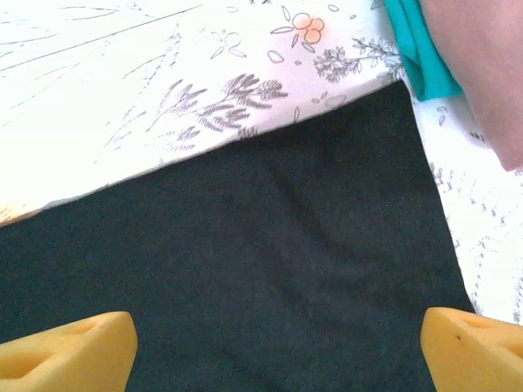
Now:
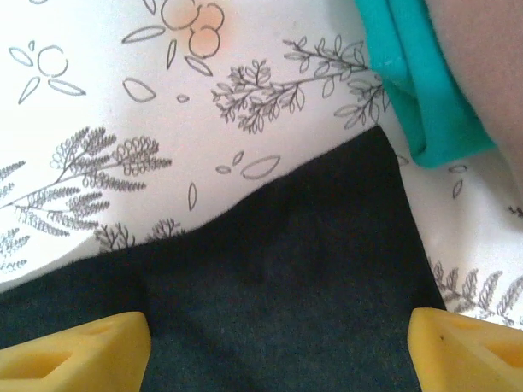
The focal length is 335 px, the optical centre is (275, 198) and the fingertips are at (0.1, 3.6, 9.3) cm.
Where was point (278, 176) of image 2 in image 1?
[343, 105]
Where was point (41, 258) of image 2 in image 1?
[204, 144]
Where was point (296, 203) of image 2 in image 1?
[353, 121]
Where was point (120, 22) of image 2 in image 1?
[271, 23]
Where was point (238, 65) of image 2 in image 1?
[328, 48]
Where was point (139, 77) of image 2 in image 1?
[276, 50]
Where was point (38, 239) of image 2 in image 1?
[204, 133]
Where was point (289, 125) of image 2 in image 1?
[352, 80]
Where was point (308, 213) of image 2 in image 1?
[360, 127]
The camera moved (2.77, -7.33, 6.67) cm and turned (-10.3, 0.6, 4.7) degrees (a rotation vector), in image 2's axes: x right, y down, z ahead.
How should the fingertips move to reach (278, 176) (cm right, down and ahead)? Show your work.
Match in image 1: (343, 105)
Lens distortion: small
Without the rotation = (343, 105) rotated by (10.3, -0.6, -4.7) degrees = (333, 31)
Disparity in y = 31 − 176 = -145 px
Pixels from centre = 31 − 198 = -167 px
Depth = (focal length × move down − pixels from centre × move ahead) ÷ disparity = (335 × (-7.33) − (-167) × 6.67) ÷ (-145) = (-2455.55 − (-1113.89)) ÷ (-145) = -1341.66 ÷ (-145) = 9.3 cm
Right of the camera = (x − centre x) × depth ÷ focal length = (278 − 275) × 9.3 ÷ 335 = 0.1 cm
Down from the camera = (y − centre y) × depth ÷ focal length = (176 − 198) × 9.3 ÷ 335 = -0.6 cm
From the fingertips = (right, down, depth) − fingertips = (0.1, -0.6, 9.3) − (0.1, 3.6, 9.3) = (0.0, -4.2, 0.0) cm
Between the fingers? no
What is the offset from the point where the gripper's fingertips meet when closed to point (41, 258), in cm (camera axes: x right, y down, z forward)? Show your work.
Match in image 1: (204, 144)
Lens distortion: small
Without the rotation = (204, 144) rotated by (10.3, -0.6, -4.7) degrees = (190, 86)
Disparity in y = 86 − 258 = -172 px
Pixels from centre = 86 − 198 = -112 px
Depth = (focal length × move down − pixels from centre × move ahead) ÷ disparity = (335 × (-7.33) − (-112) × 6.67) ÷ (-172) = (-2455.55 − (-747.04)) ÷ (-172) = -1708.51 ÷ (-172) = 9.9 cm
Right of the camera = (x − centre x) × depth ÷ focal length = (41 − 275) × 9.9 ÷ 335 = -6.9 cm
Down from the camera = (y − centre y) × depth ÷ focal length = (258 − 198) × 9.9 ÷ 335 = 1.8 cm
From the fingertips = (right, down, depth) − fingertips = (-6.9, 1.8, 9.9) − (0.1, 3.6, 9.3) = (-7.0, -1.8, 0.6) cm
Between the fingers? no
